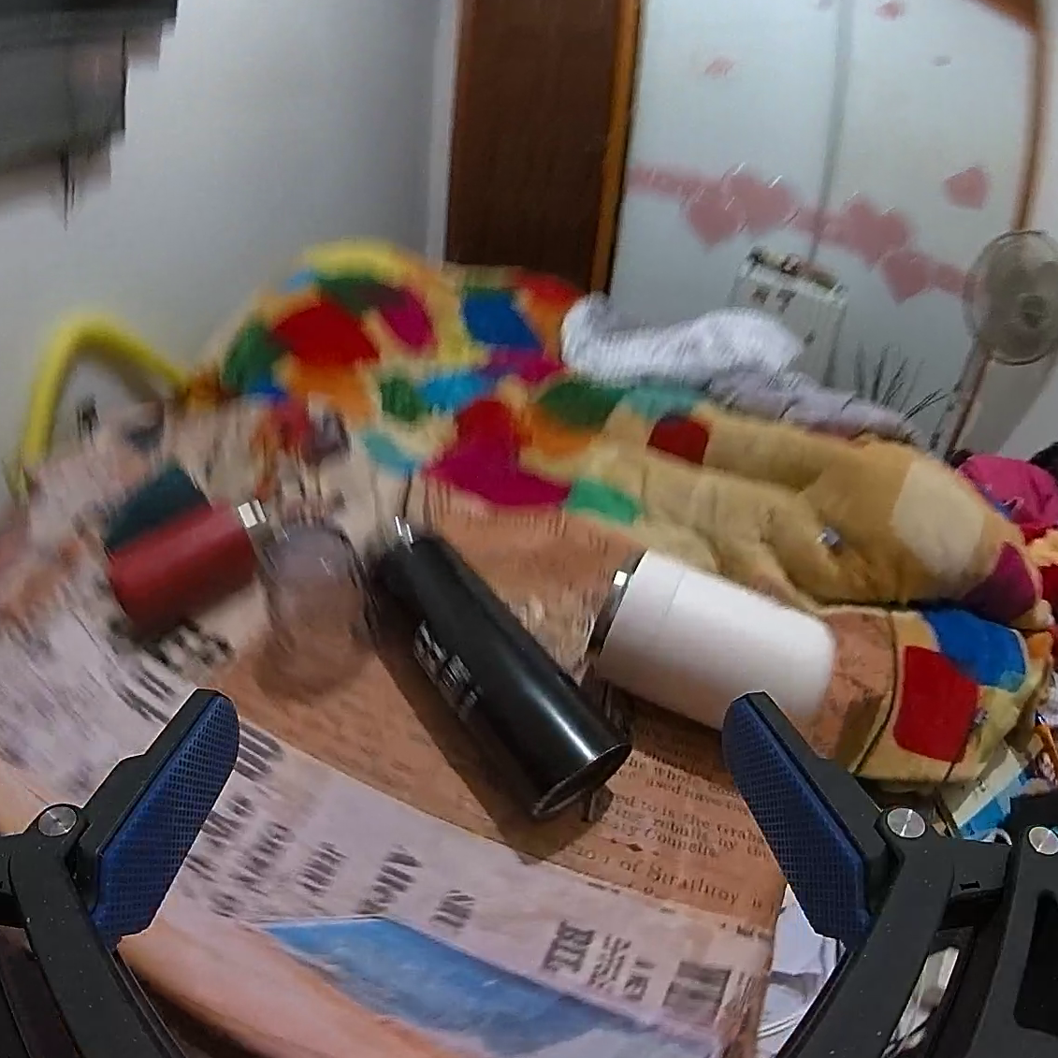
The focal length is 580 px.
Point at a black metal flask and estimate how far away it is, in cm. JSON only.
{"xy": [547, 744], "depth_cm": 26.8}
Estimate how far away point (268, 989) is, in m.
0.209
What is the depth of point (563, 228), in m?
2.492
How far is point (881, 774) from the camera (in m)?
0.421
